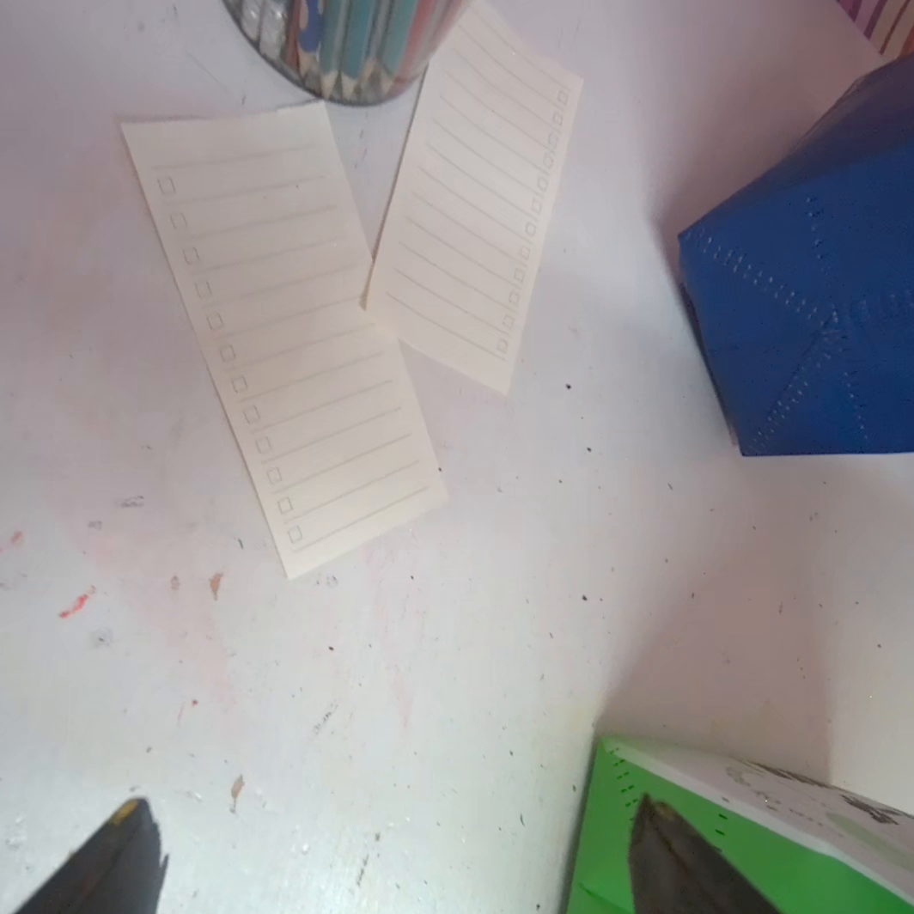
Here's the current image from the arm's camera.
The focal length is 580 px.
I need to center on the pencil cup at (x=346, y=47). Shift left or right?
left
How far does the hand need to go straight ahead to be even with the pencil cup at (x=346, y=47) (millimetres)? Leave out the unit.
160
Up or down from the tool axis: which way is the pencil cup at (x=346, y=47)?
up
